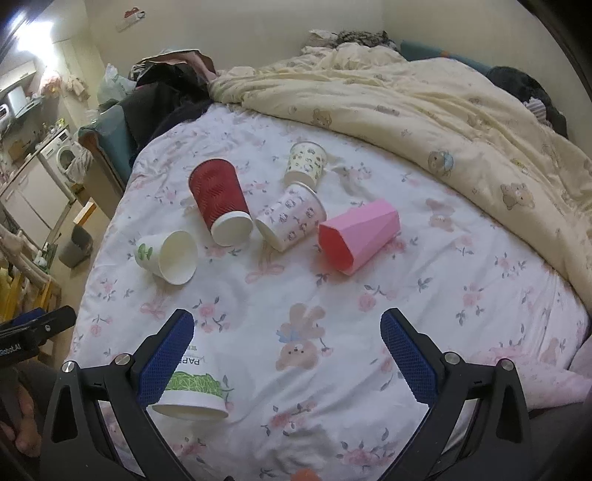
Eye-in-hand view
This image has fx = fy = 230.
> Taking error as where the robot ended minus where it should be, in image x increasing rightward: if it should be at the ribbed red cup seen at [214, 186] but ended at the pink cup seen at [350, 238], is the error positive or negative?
Positive.
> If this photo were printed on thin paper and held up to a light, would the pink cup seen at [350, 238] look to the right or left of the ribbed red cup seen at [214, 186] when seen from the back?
Left.
